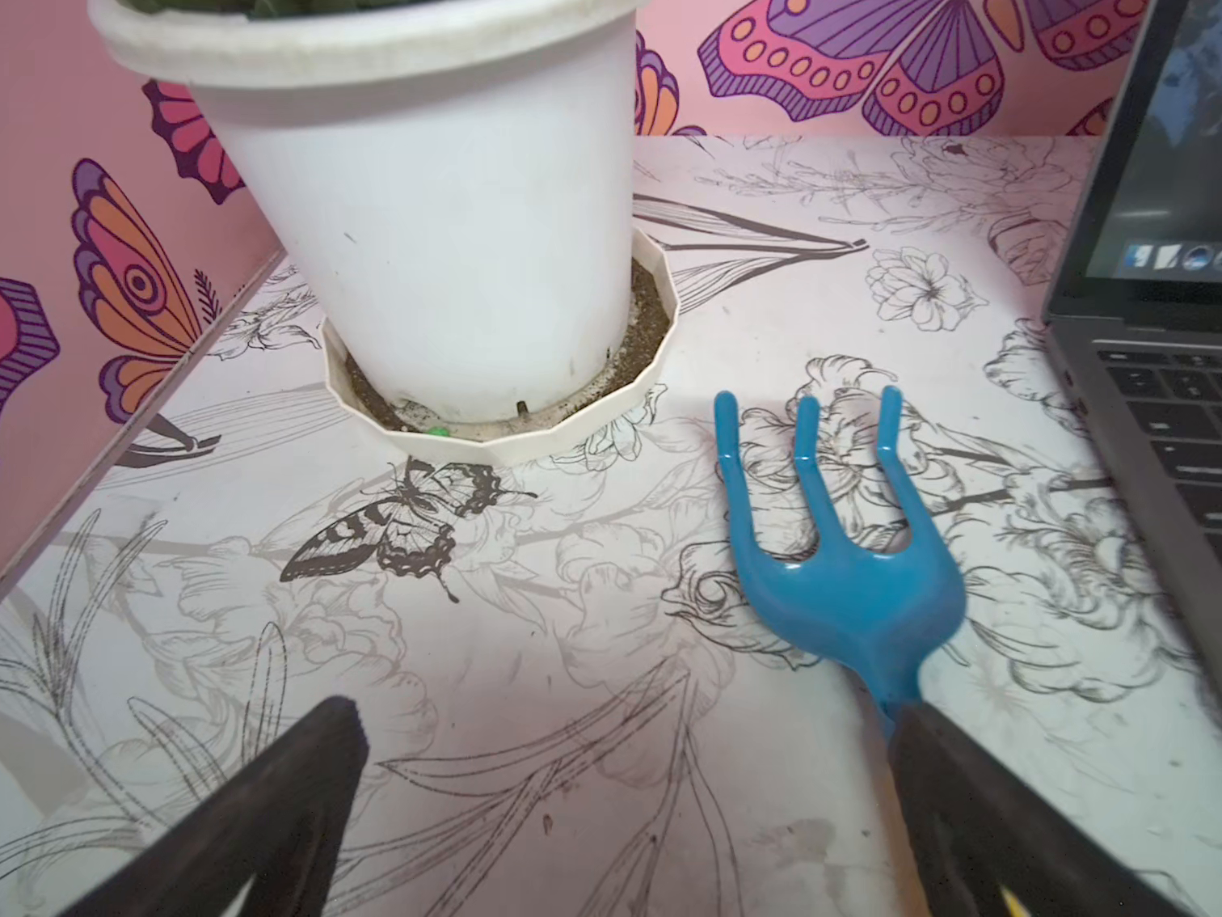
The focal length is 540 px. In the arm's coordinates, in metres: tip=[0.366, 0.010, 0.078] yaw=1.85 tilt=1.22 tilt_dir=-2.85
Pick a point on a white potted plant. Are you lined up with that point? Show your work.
White potted plant: at (410, 86)
Going straight down, the gripper lands at: (640, 814)
Error right in the image ≈ -0.048 m
Error up in the image ≈ 0.113 m
Image right, in the arm's axes = (cos(yaw), sin(yaw)) = (cos(1.85), sin(1.85)) = (-0.276, 0.961)
Image up, in the arm's axes = (-sin(yaw), cos(yaw)) = (-0.961, -0.276)
Move = error right · image right + error up · image up = -0.048 · (-0.276, 0.961) + 0.113 · (-0.961, -0.276) = (-0.095, -0.077) m
Goal = tip + move = (0.366, 0.010) + (-0.095, -0.077) = (0.271, -0.067) m
Length of the move = √((-0.095)² + (-0.077)²) = 0.122 m
Lined up (within 0.02 m)? 0.122 ≥ 0.02, so no
